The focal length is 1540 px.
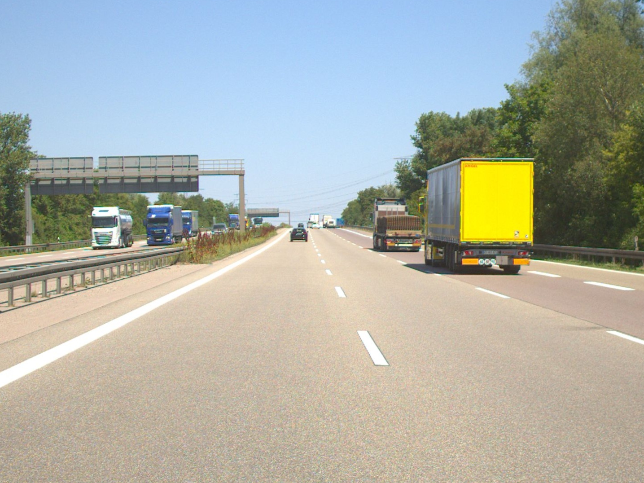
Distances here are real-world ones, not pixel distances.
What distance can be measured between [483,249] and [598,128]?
2908 centimetres

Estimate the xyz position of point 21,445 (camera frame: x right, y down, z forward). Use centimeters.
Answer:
(-210, 142, 1079)

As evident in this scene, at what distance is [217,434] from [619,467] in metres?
3.05

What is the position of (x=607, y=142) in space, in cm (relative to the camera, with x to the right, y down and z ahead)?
(1472, -505, 7906)

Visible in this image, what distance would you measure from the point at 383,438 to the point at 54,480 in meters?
2.84

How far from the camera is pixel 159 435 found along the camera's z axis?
37.4 feet

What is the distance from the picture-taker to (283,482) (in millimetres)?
9244

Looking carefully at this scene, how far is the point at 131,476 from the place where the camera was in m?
9.51

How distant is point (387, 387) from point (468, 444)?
3.90 m

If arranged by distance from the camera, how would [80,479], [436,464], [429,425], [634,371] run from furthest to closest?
[634,371] → [429,425] → [436,464] → [80,479]

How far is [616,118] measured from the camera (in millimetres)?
79183

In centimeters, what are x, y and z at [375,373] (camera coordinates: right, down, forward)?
(58, 140, 1643)

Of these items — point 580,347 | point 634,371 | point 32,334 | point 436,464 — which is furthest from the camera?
point 32,334

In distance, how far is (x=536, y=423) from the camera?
1210 centimetres

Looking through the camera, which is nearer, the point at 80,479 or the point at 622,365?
the point at 80,479

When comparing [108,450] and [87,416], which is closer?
[108,450]

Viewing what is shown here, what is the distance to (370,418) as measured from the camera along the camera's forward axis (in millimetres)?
12392

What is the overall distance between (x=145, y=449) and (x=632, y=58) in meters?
71.7

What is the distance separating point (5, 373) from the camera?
16194 millimetres

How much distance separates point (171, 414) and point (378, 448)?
8.08 feet

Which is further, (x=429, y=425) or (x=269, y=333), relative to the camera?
(x=269, y=333)

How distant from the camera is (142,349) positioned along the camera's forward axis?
764 inches

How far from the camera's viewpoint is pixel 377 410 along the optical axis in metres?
13.0
